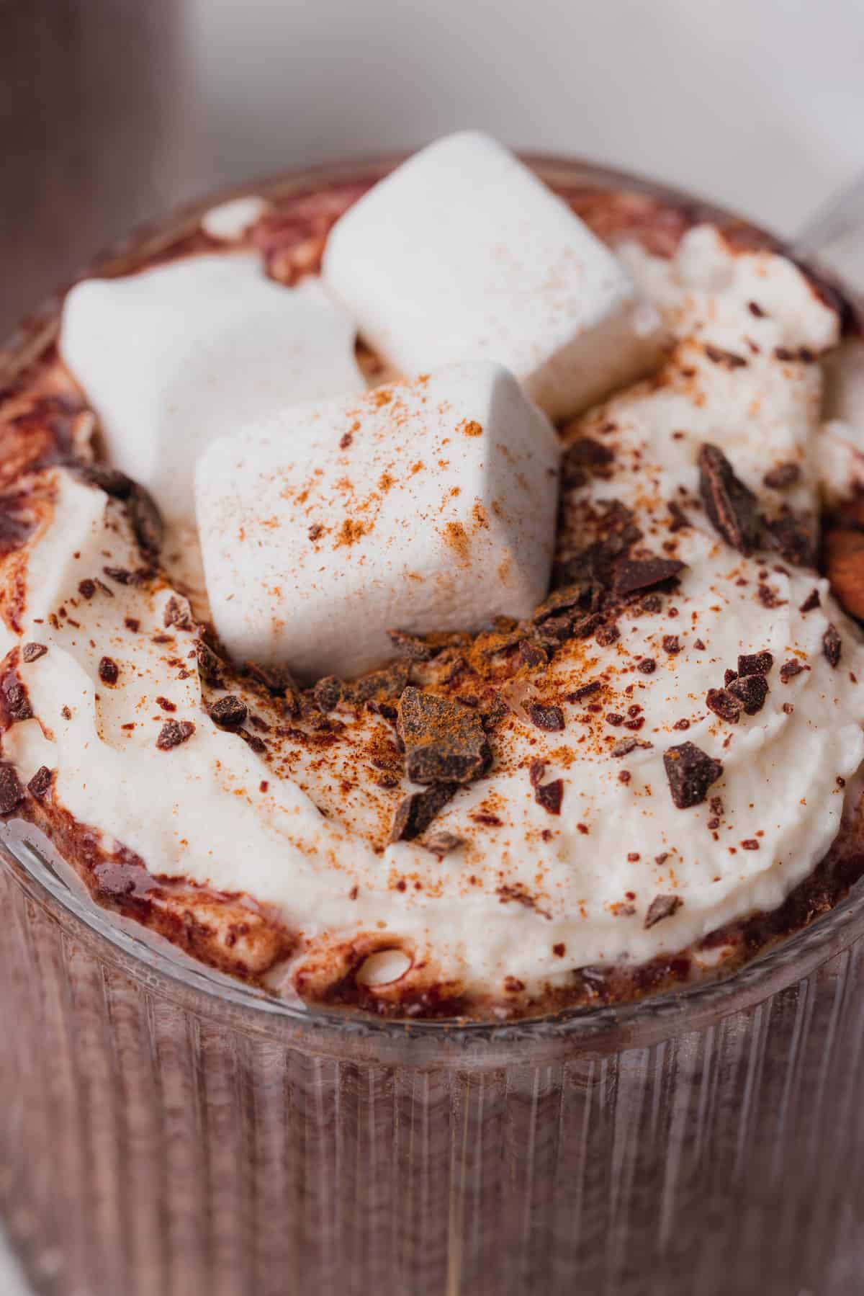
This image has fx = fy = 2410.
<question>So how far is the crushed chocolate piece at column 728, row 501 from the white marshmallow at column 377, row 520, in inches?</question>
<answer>Approximately 1.2 in.</answer>
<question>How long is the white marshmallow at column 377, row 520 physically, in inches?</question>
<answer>My estimate is 1.2 in.</answer>
